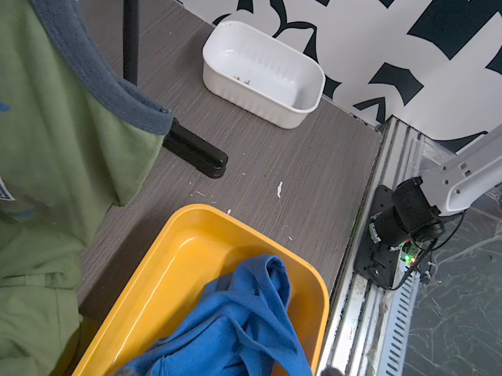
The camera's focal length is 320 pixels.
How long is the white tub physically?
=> 25.8 cm.
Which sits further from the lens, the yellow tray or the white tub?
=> The white tub.
